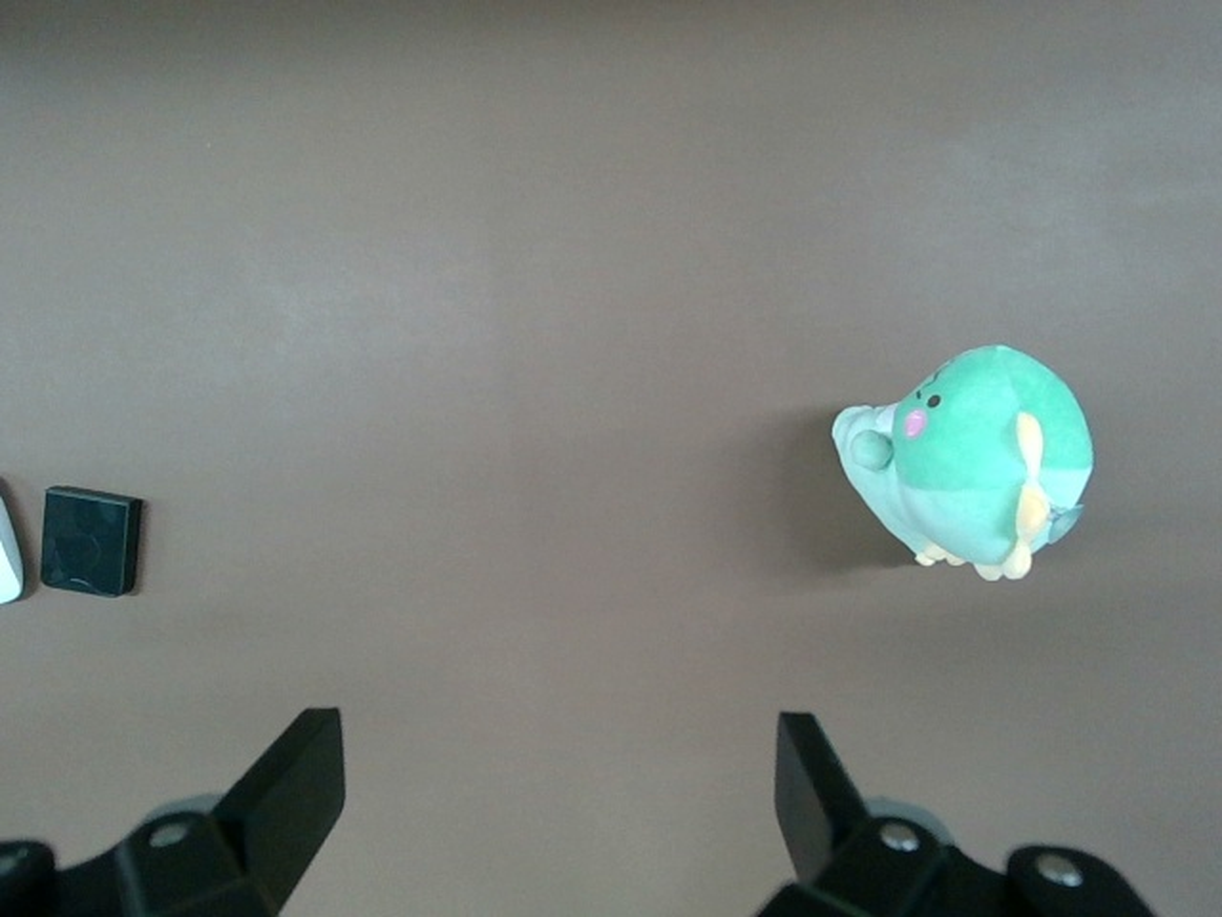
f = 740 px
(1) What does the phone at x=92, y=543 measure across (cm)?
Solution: roughly 7.8 cm
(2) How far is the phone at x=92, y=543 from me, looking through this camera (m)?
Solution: roughly 0.608 m
